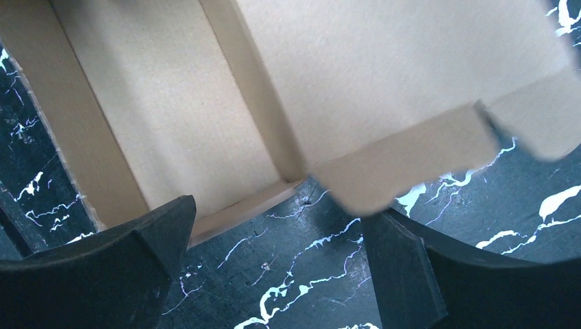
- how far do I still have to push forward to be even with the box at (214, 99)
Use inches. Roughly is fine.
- 3 inches in the pointing direction.
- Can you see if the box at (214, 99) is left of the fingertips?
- Yes
